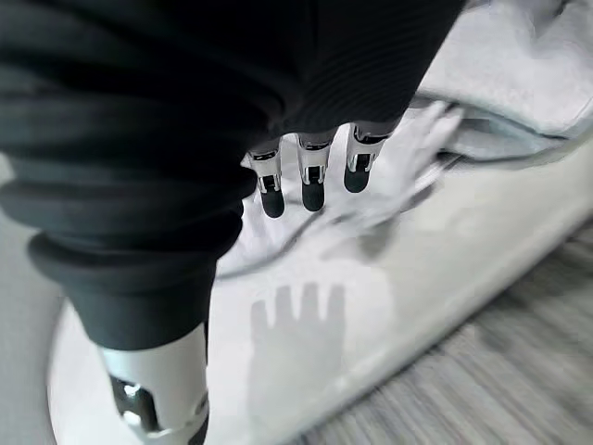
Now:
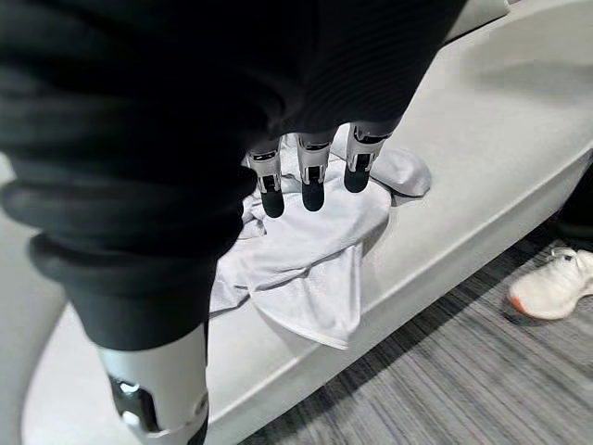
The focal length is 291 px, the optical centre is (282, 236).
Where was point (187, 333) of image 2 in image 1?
on the gripper
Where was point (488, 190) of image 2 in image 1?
out of view
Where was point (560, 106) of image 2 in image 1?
out of view
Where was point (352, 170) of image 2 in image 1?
on the gripper
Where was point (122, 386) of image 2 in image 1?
on the gripper
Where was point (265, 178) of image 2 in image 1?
on the gripper
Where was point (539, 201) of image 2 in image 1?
out of view
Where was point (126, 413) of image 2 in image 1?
on the gripper
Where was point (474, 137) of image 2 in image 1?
out of view
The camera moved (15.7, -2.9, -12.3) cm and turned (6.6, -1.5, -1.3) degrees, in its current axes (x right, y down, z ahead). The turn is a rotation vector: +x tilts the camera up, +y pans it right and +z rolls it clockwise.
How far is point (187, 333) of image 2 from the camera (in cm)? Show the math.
In image 1: it moves with the camera, so can't triangulate
Depth by eye ≈ 6.3 cm
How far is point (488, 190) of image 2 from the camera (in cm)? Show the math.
In image 1: out of view, so can't triangulate
Depth by eye ≈ 39.5 cm
